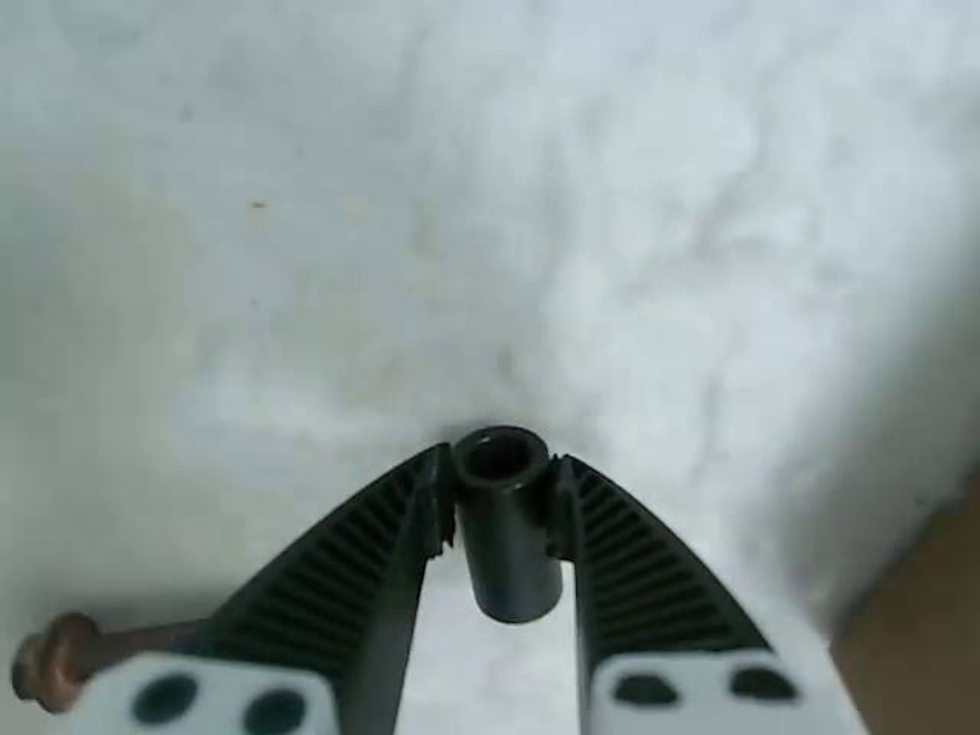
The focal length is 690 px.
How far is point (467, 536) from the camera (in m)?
0.123
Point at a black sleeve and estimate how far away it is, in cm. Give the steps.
Position in the image: (506, 529)
Endpoints: (501, 425), (520, 622)
Span in pixels = √((520 - 501)² + (622 - 425)²) = 198 px
True span ≈ 3.7 cm
Depth = focal length × true span / span in pixels = 690 × 3.7 / 198 = 12.9 cm
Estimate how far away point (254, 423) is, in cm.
13.1
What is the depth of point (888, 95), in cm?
10.5
